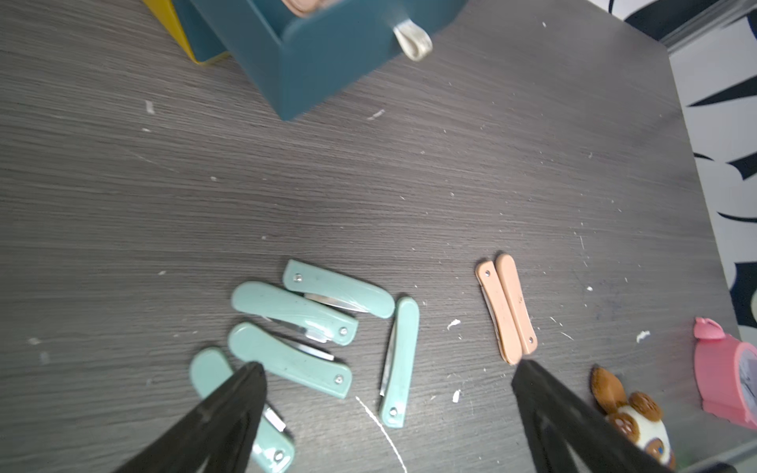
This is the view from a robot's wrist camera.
**Range to the lone knife? In centimeters, please. Roughly is fine. Return JSON.**
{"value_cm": 23}

**Measure longest side of the mint-teal knives. In centimeters, please. Roughly is fine. Return JSON.**
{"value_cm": 10}

**What's the camera's distance to the mint-teal knives? In centimeters, please. Roughly is fine. Return JSON.**
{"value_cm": 20}

